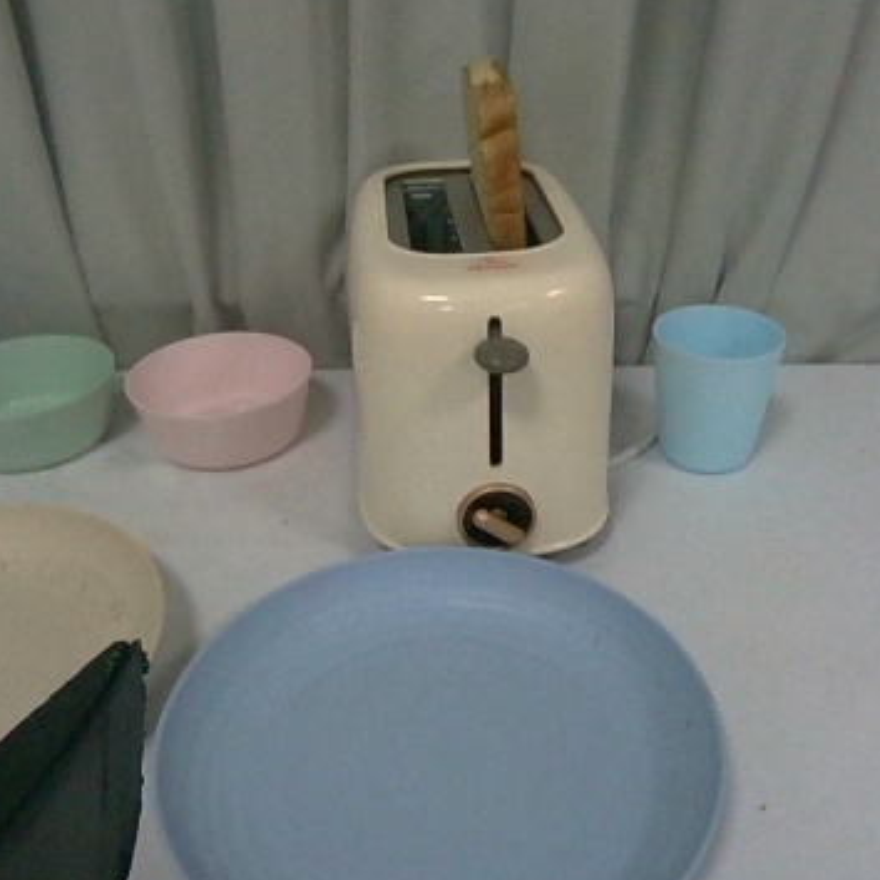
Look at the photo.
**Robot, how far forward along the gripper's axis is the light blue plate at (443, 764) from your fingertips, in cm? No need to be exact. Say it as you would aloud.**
twenty-one centimetres

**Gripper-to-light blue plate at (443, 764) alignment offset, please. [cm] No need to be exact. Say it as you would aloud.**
zero centimetres left, twenty-six centimetres down

